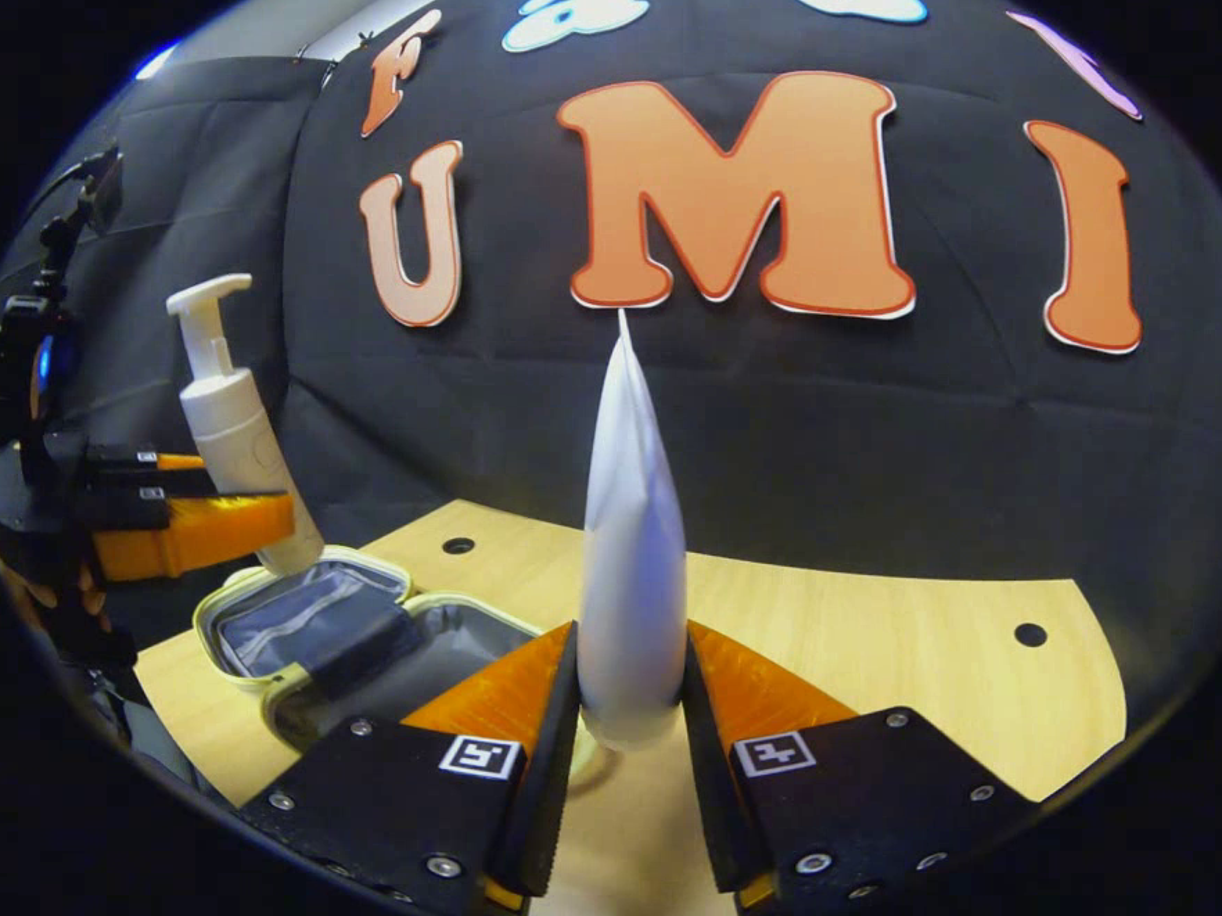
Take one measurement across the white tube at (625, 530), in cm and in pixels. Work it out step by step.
Actual size ≈ 2.1 cm
Endpoints: (586, 530), (682, 530)
Size in pixels = 682 - 586 = 96 px
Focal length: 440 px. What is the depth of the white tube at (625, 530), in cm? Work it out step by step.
Depth = focal length * actual size / size in pixels = 440 * 2.1 / 96 = 9.6 cm
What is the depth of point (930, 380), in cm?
34.9
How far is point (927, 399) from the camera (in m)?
0.358
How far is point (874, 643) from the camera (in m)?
0.371
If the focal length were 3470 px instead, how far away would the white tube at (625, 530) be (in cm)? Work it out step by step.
Depth = focal length * actual size / size in pixels = 3470 * 2.1 / 96 = 75.9 cm
